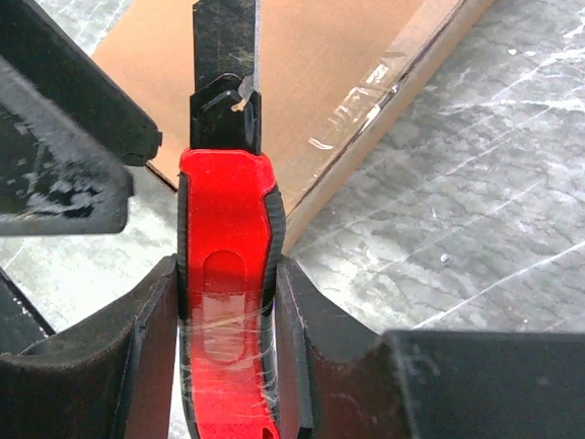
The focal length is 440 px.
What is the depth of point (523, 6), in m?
0.292
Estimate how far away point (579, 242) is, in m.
0.256
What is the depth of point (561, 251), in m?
0.258
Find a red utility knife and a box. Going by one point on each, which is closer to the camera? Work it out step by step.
Red utility knife: at (230, 203), depth ≈ 12.4 cm
Box: at (365, 28), depth ≈ 25.3 cm
Compare the depths: 12.4 < 25.3
Answer: red utility knife
